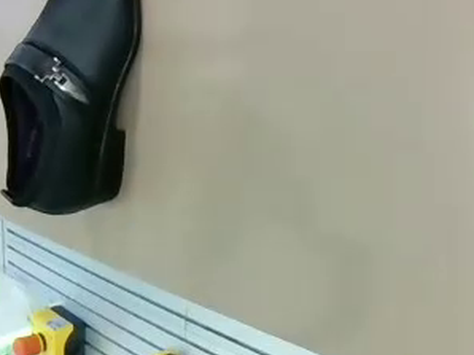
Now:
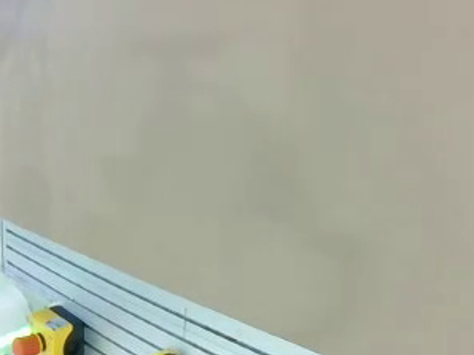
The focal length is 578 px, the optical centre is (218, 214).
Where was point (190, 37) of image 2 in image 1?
[190, 37]
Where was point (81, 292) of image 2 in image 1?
[83, 292]
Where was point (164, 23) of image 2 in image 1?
[164, 22]
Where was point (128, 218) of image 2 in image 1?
[128, 219]
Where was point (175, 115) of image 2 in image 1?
[175, 115]
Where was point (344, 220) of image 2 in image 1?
[344, 220]
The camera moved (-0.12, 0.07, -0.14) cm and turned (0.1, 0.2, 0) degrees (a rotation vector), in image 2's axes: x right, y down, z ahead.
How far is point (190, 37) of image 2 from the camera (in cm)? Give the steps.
Same point in image 1: (190, 37)
Lens distortion: too large to triangulate
Depth ~ 44.3 cm
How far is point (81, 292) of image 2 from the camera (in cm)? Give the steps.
Same point in image 1: (83, 292)
Lens distortion: small
Corrected for the turn = (83, 292) rotated by (-0.1, -0.2, 0) degrees = (81, 293)
Parallax in y = 293 - 292 = 1 px, too small to triangulate
Depth ~ 85.6 cm
